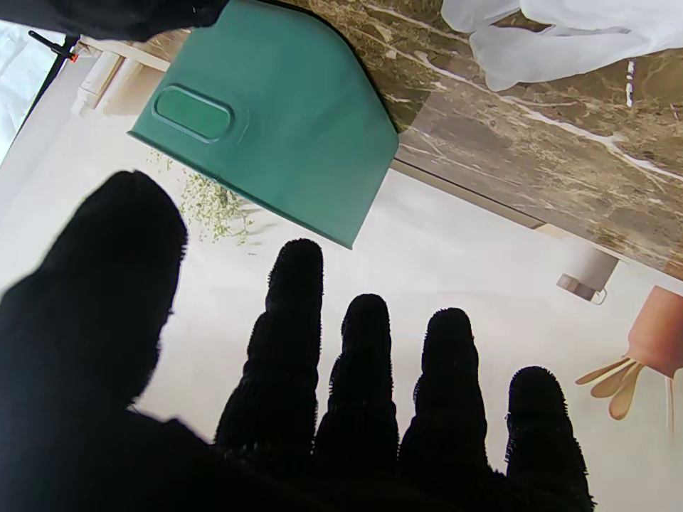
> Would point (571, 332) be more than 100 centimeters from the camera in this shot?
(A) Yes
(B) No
B
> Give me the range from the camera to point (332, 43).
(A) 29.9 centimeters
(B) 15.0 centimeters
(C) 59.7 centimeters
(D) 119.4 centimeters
A
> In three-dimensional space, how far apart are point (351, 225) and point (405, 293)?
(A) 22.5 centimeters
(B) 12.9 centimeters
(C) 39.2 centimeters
A
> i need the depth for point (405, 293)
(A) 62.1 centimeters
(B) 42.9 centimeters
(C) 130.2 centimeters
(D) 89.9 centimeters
A
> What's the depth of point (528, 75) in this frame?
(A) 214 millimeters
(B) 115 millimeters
A
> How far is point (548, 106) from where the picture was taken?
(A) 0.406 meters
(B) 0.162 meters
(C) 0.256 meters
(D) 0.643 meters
C
